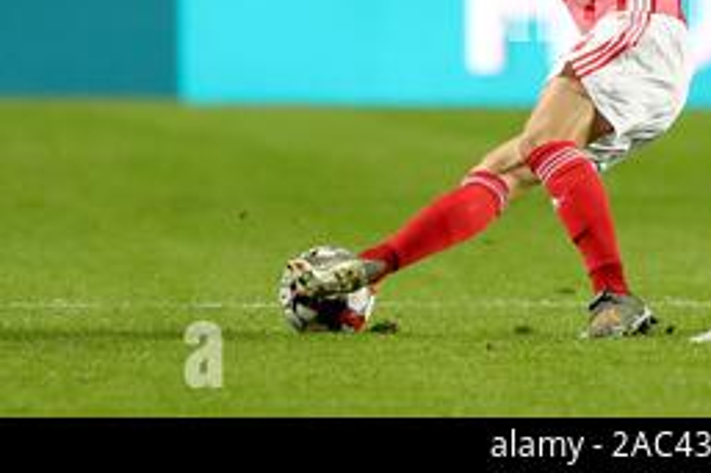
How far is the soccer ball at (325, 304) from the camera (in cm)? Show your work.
Opposite edges: (277, 294), (374, 294)
Real size ≈ 29.5 cm
Apparent size = 374 - 277 = 97 px
Focal length ≈ 3290 px
Distance from the camera = focal length * real size / apparent size = 3290 * 29.5 / 97 = 1000.6 cm
